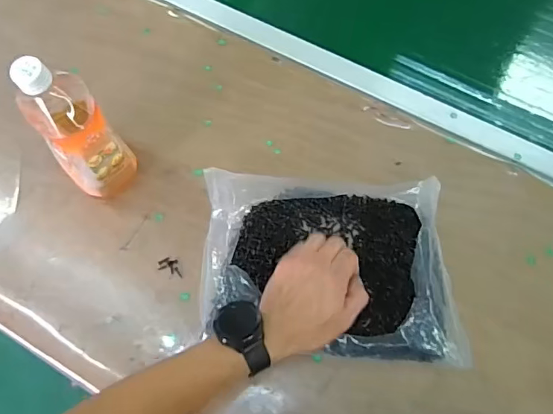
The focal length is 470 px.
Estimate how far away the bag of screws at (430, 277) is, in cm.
53.5
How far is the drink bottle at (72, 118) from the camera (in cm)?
52.0
